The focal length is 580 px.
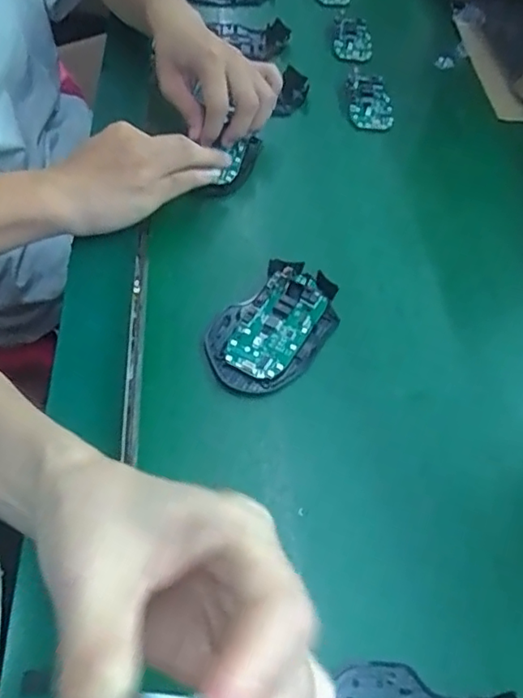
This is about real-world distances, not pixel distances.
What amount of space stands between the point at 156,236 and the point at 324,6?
42.3 centimetres

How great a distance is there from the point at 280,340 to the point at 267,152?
228 mm

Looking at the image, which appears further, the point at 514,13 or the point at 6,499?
the point at 514,13

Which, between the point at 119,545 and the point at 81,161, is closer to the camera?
the point at 119,545

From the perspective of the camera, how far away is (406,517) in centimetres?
43.6

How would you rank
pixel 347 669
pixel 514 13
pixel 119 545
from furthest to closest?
pixel 514 13
pixel 347 669
pixel 119 545

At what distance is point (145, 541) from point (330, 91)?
1.755ft

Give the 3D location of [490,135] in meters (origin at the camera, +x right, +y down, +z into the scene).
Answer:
(0.240, -0.225, 0.590)

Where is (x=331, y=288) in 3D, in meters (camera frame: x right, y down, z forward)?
(0.053, -0.046, 0.435)

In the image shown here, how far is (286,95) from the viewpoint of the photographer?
1.906ft

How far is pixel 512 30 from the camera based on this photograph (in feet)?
2.10

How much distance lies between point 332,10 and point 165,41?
1.049 ft

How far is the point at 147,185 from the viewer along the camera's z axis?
435 millimetres

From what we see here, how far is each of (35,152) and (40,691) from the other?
52.8cm

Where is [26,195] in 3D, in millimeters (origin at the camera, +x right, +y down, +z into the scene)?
(-171, -112, 419)

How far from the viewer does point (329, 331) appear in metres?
0.43

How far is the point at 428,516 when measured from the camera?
1.426 feet

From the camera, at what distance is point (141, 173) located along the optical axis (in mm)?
433

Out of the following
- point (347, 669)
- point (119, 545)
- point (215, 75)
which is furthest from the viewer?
point (215, 75)

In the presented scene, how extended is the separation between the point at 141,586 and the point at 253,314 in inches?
10.62

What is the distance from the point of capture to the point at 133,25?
60.6cm

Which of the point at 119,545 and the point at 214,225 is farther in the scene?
the point at 214,225

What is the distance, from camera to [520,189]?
530 mm
